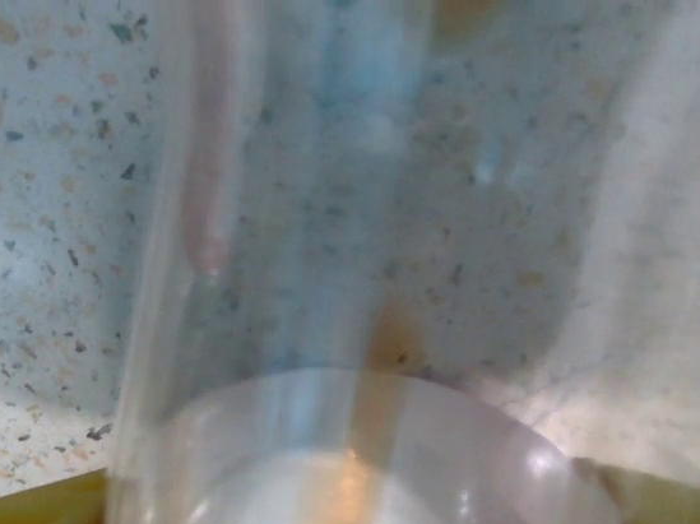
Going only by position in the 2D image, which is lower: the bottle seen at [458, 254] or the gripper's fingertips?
the gripper's fingertips
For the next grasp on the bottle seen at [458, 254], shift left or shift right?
right
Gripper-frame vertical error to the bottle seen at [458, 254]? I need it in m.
up: 0.039
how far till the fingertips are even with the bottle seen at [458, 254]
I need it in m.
0.020
